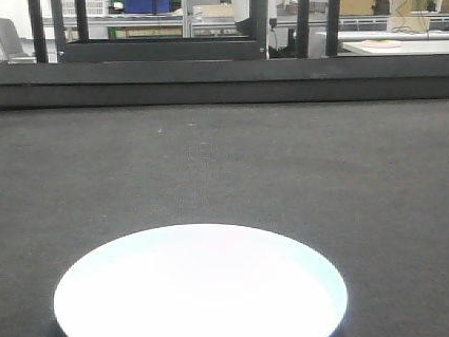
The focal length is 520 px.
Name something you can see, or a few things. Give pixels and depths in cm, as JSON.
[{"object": "black metal frame rack", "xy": [83, 50], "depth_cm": 173.1}]
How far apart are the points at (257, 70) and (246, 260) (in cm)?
66.7
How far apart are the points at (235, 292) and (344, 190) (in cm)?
25.4
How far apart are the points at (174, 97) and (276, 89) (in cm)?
19.6
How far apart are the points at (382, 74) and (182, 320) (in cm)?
82.5
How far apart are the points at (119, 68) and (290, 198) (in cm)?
58.5
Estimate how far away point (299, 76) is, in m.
0.982
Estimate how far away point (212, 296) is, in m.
0.353
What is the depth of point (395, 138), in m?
0.741
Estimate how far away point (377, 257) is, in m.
0.414
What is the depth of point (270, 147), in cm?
71.8
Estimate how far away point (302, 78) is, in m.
0.983
